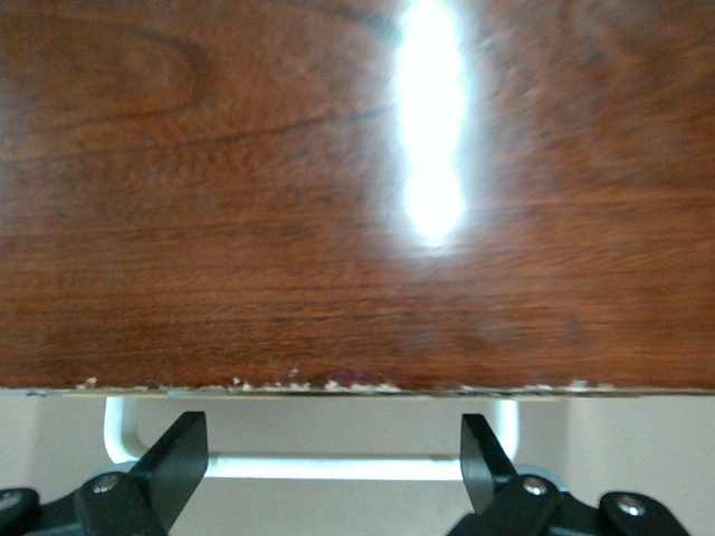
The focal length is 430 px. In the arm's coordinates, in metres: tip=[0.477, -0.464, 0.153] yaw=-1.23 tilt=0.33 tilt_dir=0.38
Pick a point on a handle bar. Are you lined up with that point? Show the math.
Handle bar: at (334, 467)
Spot straight below the gripper: (352, 408)
Offset right in the image ≈ 0.000 m
Offset up in the image ≈ -0.013 m
Image right, in the arm's axes = (cos(yaw), sin(yaw)) = (cos(-1.23), sin(-1.23)) = (0.334, -0.942)
Image up, in the arm's axes = (-sin(yaw), cos(yaw)) = (0.942, 0.334)
Move = offset right · image right + offset up · image up = 0.000 · (0.334, -0.942) + (-0.013) · (0.942, 0.334) = (-0.012, -0.004) m
Goal = tip + move = (0.477, -0.464) + (-0.012, -0.004) = (0.465, -0.468) m
Length of the move = √((-0.012)² + (-0.004)²) = 0.013 m
Lined up (within 0.02 m)? 0.013 < 0.02, so yes
